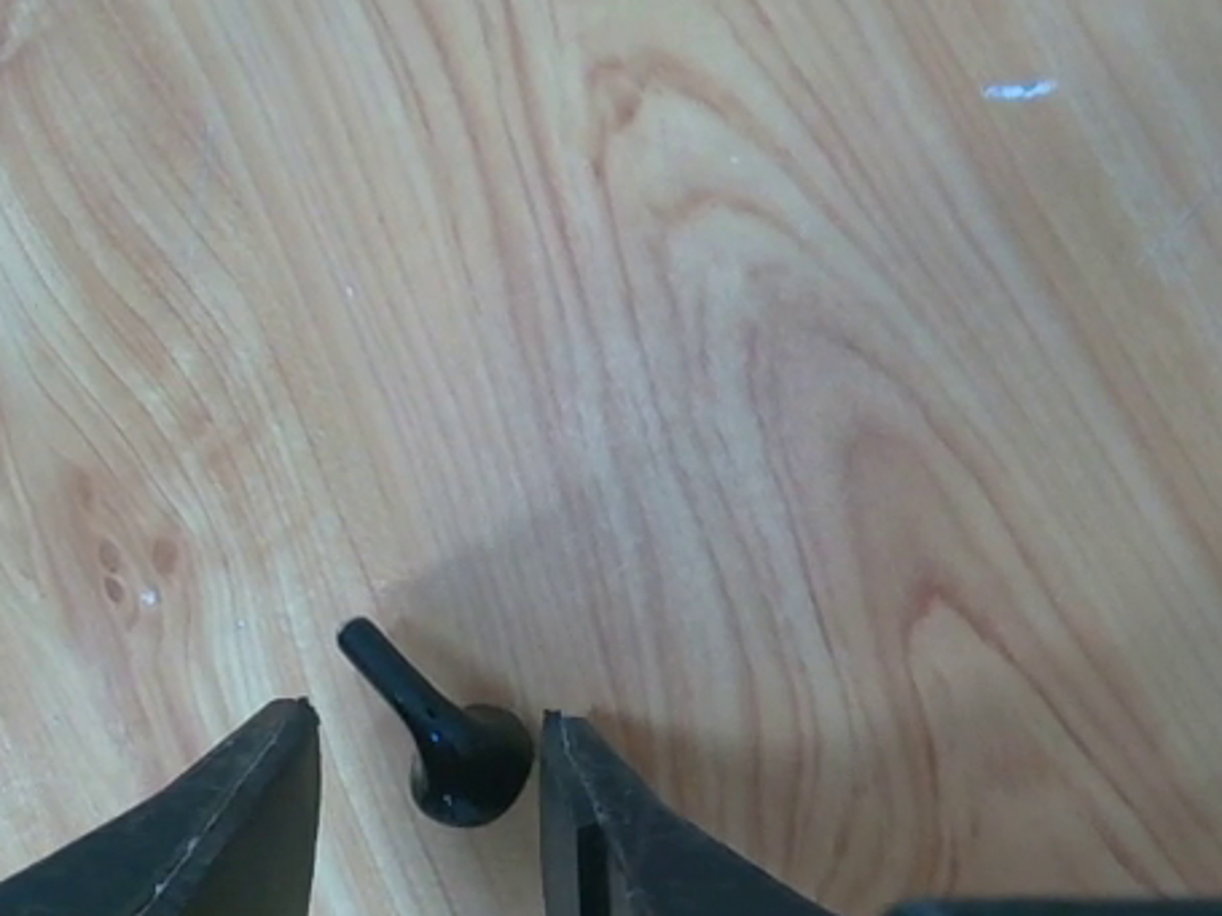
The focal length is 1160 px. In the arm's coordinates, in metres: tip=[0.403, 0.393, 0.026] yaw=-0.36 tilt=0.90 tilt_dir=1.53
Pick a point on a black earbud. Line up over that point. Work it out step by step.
Black earbud: at (471, 742)
Spot straight below the gripper: (442, 728)
Offset right in the picture ≈ 0.004 m
Offset up in the picture ≈ -0.002 m
Picture right, in the arm's axes = (cos(yaw), sin(yaw)) = (cos(-0.36), sin(-0.36)) = (0.936, -0.352)
Picture up, in the arm's axes = (-sin(yaw), cos(yaw)) = (0.352, 0.936)
Move = offset right × picture right + offset up × picture up = 0.004 × (0.936, -0.352) + (-0.002) × (0.352, 0.936) = (0.003, -0.003) m
New position = tip + move = (0.403, 0.393) + (0.003, -0.003) = (0.406, 0.390) m
Distance to move = √(0.003² + (-0.003)²) = 0.004 m
Lined up before moving (within 0.02 m)? 0.004 < 0.02, so yes
